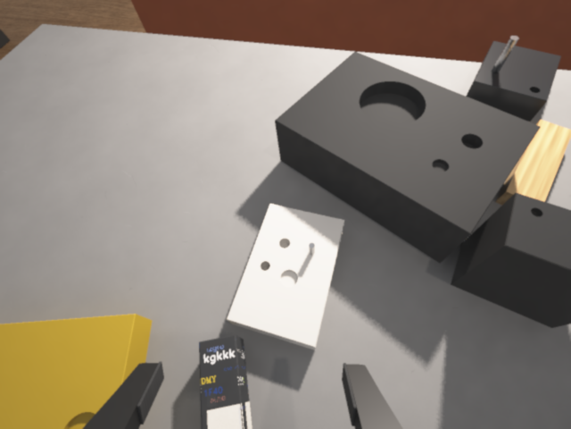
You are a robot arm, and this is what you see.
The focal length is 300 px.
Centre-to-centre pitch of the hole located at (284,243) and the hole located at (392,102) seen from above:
141mm
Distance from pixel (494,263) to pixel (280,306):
134mm
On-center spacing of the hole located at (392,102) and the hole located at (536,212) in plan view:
130mm
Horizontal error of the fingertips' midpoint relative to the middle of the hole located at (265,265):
73mm
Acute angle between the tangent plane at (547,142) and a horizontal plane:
0°
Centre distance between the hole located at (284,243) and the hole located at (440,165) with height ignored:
121mm
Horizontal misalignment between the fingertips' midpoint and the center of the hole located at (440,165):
175mm
